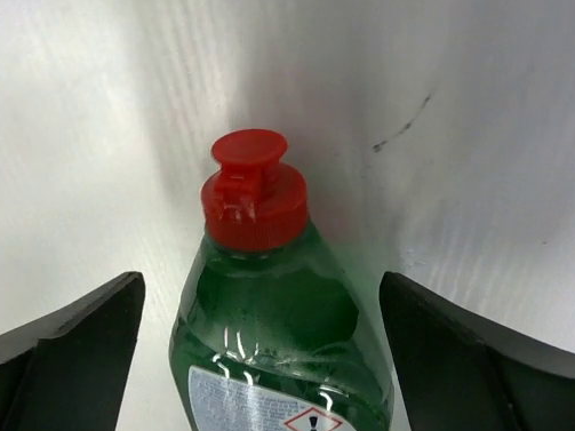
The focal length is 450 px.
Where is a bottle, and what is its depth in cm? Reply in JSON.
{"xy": [279, 369], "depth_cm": 12.4}
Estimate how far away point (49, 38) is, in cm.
14.1
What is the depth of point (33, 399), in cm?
8.2
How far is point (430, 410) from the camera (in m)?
0.105
